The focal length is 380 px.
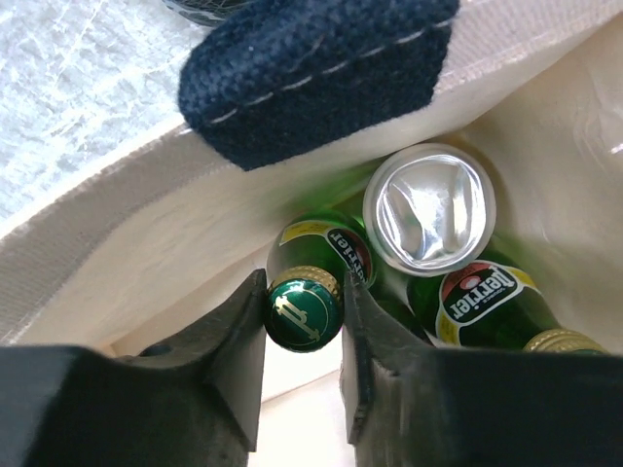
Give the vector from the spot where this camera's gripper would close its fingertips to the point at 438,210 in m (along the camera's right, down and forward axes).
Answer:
(0.054, -0.027, 0.006)

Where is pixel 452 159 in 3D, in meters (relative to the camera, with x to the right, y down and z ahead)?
(0.054, -0.030, 0.156)

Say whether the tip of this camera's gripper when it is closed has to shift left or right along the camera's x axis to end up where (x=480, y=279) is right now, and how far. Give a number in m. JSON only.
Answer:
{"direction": "right", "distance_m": 0.084}

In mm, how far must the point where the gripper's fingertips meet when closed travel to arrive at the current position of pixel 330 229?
37

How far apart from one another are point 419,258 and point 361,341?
8.6 centimetres

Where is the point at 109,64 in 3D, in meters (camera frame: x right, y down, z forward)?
(-0.173, -0.137, 0.312)

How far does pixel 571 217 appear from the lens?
138 mm

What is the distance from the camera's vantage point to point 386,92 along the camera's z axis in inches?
2.38

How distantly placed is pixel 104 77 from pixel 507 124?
312mm

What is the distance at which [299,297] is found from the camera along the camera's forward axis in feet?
0.40

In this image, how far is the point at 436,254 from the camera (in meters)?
0.16

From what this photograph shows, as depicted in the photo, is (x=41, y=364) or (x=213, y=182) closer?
(x=41, y=364)

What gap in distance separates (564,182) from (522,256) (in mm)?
78

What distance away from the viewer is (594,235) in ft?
0.42

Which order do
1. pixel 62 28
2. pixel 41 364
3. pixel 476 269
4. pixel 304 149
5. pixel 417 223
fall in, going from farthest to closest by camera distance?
pixel 62 28 > pixel 476 269 > pixel 417 223 > pixel 304 149 > pixel 41 364

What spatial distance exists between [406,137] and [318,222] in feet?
0.21

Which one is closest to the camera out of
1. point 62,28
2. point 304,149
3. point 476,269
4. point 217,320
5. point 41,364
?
point 41,364

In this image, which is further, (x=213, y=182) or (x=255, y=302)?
(x=255, y=302)

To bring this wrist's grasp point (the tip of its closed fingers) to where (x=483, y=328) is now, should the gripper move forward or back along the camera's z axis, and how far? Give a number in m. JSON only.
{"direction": "forward", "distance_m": 0.020}

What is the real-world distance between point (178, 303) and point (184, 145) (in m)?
0.28

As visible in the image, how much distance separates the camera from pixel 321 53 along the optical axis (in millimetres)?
47

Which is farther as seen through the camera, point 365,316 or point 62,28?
point 62,28

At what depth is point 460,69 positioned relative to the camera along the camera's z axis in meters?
0.07

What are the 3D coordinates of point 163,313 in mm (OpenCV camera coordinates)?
(-130, 69, 318)

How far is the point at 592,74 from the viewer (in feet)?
0.29

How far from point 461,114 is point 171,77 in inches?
10.40

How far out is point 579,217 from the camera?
13.2 cm
